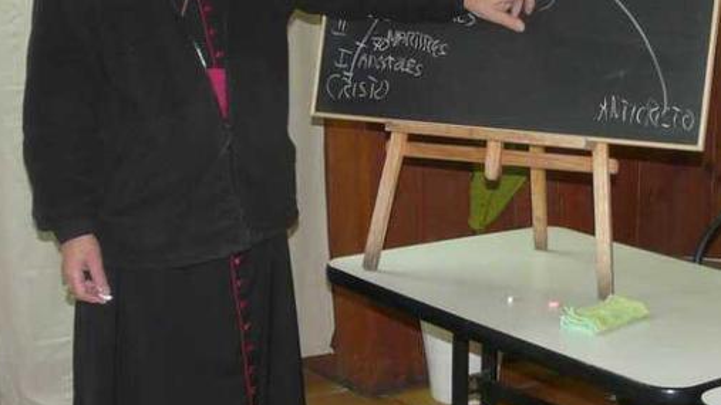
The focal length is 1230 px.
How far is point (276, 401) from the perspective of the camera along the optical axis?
236cm

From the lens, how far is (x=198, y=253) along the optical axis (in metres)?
2.20

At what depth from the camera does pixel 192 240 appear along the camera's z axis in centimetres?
219

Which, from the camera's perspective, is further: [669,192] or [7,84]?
[669,192]

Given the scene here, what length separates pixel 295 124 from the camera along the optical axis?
12.5 ft

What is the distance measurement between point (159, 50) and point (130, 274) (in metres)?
0.40

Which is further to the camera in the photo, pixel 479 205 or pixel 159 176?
pixel 479 205

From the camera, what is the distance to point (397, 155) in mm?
2813

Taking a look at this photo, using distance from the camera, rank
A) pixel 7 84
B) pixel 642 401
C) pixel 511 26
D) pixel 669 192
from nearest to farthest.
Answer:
pixel 642 401
pixel 511 26
pixel 7 84
pixel 669 192

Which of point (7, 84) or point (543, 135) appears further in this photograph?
point (7, 84)

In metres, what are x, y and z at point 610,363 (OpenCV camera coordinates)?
(0.42, 0.27, 2.06)

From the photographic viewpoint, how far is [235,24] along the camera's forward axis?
7.35ft

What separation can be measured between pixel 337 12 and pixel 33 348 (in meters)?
1.57

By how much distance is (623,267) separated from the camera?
2.72 meters

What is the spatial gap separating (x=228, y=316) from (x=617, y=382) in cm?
72

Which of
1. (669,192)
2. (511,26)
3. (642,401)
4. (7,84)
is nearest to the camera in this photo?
(642,401)

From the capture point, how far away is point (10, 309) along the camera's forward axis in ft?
11.4

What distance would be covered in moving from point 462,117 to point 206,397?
0.85 m

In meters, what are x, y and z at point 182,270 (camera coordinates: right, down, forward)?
(-0.31, 0.12, 2.22)

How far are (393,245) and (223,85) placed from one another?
1725mm

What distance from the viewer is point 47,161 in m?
2.16

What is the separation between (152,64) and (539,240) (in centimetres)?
112

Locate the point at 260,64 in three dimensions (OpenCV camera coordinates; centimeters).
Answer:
(-18, -25, 226)
